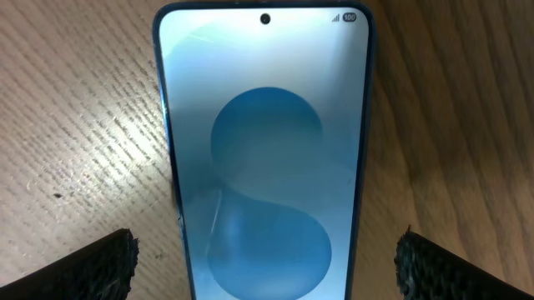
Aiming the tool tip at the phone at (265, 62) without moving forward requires 0.0 in to the left and 2.3 in up.
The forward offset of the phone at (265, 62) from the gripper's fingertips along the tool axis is 1.2 in.
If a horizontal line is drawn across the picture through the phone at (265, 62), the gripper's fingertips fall below it.
